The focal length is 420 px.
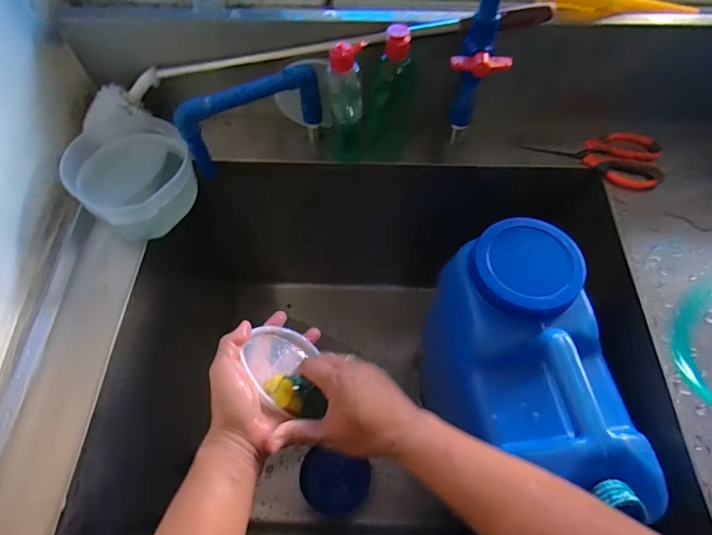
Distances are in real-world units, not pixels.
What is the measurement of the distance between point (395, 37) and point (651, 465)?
50.5 cm

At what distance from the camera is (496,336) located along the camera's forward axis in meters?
0.471

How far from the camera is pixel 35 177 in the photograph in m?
0.512

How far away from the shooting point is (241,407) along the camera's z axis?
1.235 ft

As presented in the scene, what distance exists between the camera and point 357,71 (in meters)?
0.495

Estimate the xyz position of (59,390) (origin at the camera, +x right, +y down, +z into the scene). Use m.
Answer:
(-0.314, 0.131, 0.447)

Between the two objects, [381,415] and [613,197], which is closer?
[381,415]

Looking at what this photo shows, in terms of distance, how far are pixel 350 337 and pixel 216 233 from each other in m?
0.345

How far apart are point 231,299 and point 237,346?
0.497m

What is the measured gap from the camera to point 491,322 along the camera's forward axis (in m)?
0.472

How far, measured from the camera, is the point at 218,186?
0.834 meters

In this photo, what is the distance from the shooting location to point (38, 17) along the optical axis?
513 millimetres

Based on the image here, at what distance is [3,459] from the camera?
0.413 m

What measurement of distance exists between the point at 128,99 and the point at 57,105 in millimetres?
89

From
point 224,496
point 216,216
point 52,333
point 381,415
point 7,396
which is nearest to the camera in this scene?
point 224,496

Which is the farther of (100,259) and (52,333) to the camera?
(100,259)

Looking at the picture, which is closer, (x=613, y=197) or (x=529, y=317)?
(x=529, y=317)

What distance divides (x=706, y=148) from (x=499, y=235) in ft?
1.432

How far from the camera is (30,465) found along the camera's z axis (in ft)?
1.348

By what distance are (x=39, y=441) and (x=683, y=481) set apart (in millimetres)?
646

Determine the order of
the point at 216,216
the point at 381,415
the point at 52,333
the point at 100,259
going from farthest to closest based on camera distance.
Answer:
the point at 216,216, the point at 100,259, the point at 52,333, the point at 381,415

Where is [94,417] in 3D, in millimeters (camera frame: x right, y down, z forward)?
(-271, 155, 437)

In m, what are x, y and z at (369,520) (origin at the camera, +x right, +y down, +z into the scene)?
(0.023, 0.436, 0.727)
